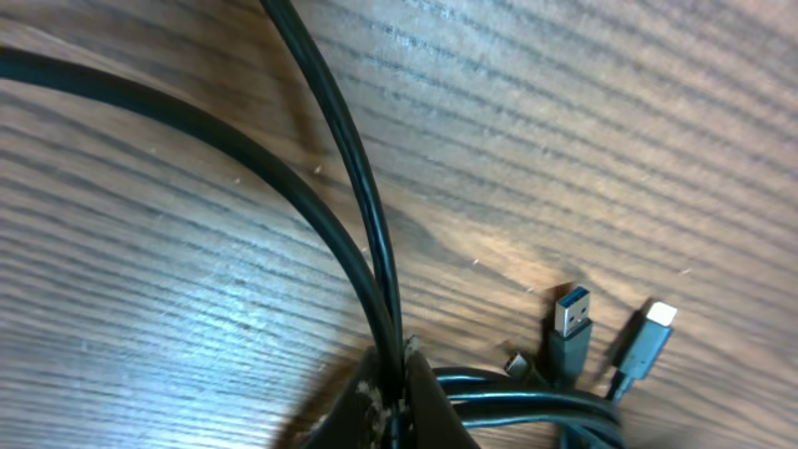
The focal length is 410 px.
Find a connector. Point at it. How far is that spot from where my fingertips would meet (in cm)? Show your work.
Where the fingertips would meet: at (396, 368), depth: about 9.5 cm
Connector: at (646, 332), depth: about 15.0 cm
Ahead = object depth - fingertip depth = 15.0 - 9.5 = 5.5 cm
Right of the fingertips: about 9.3 cm
Down from the fingertips: about 0.6 cm
Total distance = sqrt(ahead^2 + right^2 + down^2) = sqrt(5.5^2 + 9.3^2 + 0.6^2) = 10.8 cm
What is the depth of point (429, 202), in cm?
11.2
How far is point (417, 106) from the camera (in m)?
0.100
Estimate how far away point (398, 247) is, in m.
0.115
